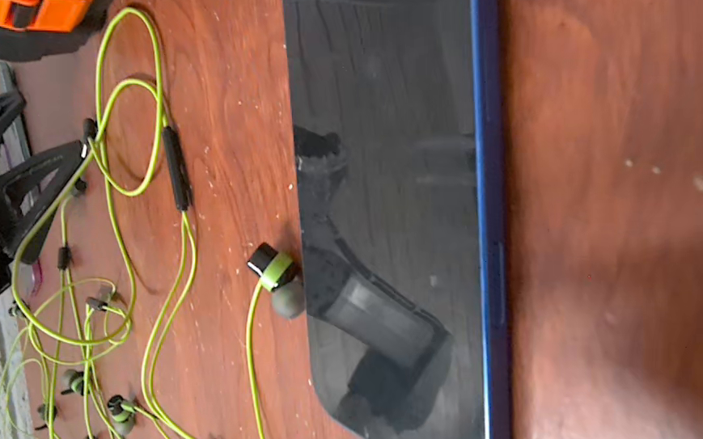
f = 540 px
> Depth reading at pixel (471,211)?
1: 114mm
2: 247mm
1: 114mm
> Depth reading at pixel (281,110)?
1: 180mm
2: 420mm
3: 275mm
1: 180mm
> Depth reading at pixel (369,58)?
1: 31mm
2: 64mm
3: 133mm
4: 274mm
3: 133mm
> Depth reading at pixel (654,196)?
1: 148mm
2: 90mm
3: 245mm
2: 90mm
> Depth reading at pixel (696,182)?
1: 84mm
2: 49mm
1: 84mm
